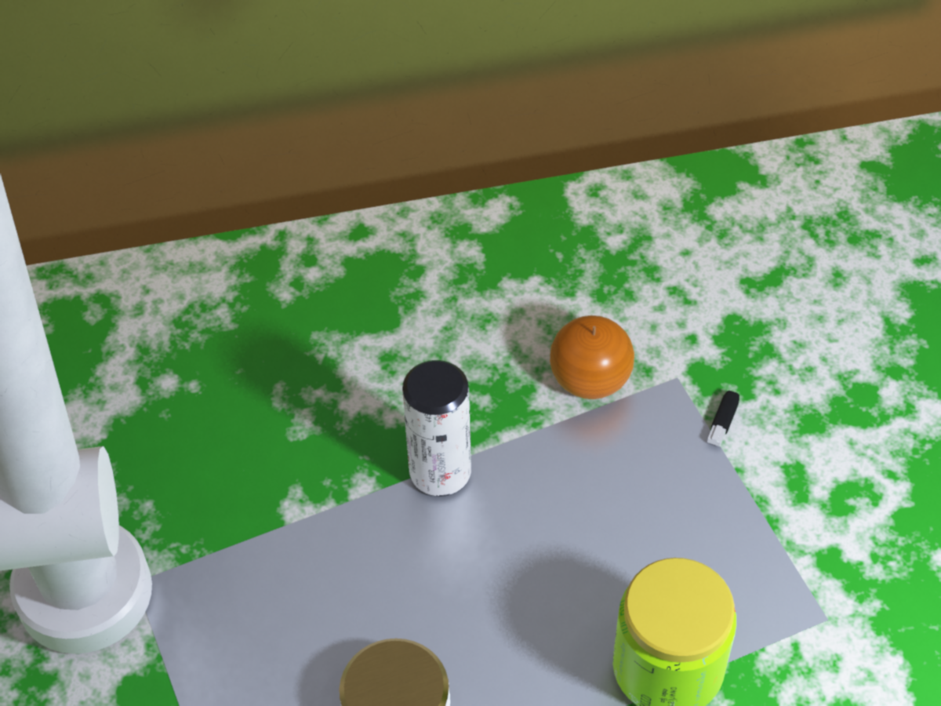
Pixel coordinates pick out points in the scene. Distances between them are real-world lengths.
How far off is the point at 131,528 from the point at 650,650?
46.3 cm

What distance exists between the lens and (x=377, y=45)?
5.137ft

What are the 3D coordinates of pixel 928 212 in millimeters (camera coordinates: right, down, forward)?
(439, -135, 1604)

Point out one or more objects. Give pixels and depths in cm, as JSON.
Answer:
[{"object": "plug", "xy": [724, 417], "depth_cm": 145.2}]

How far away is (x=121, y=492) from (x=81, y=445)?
0.209ft

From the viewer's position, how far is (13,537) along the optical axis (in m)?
1.23

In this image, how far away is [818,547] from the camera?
1.39 metres

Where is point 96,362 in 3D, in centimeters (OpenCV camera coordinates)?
(-33.9, 0.9, 151.5)

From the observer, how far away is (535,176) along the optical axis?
69.33 inches

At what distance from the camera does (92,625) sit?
1.32 m

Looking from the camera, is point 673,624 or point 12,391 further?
point 673,624

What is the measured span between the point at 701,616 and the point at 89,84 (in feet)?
2.44

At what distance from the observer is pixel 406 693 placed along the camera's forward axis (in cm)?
128.4

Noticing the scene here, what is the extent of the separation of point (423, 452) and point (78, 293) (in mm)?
404

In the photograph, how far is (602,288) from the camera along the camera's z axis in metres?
1.56

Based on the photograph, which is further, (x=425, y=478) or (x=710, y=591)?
(x=425, y=478)

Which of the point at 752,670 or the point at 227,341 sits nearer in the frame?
the point at 752,670

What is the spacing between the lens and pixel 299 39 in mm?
1539
